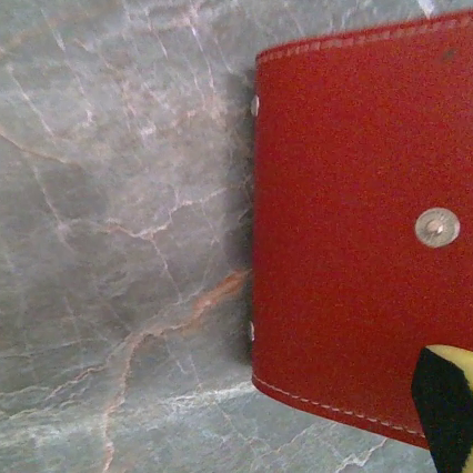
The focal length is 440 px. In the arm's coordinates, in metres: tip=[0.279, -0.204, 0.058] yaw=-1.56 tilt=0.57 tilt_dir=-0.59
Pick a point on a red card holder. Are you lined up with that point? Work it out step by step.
Red card holder: pixel (396, 122)
Spot straight below the gripper: (149, 319)
Error right in the image: about 0.051 m
Error up in the image: about 0.055 m
Image right, in the arm's axes = (cos(yaw), sin(yaw)) = (cos(-1.56), sin(-1.56)) = (0.011, -1.000)
Image up, in the arm's axes = (-sin(yaw), cos(yaw)) = (1.000, 0.011)
Move = error right * image right + error up * image up = 0.051 * (0.011, -1.000) + 0.055 * (1.000, 0.011) = (0.056, -0.050) m
Target = tip + move = (0.279, -0.204) + (0.056, -0.050) = (0.335, -0.254) m
Length of the move = sqrt(0.056^2 + (-0.050)^2) = 0.075 m
Lined up (within 0.02 m)? 0.075 >= 0.02, so no
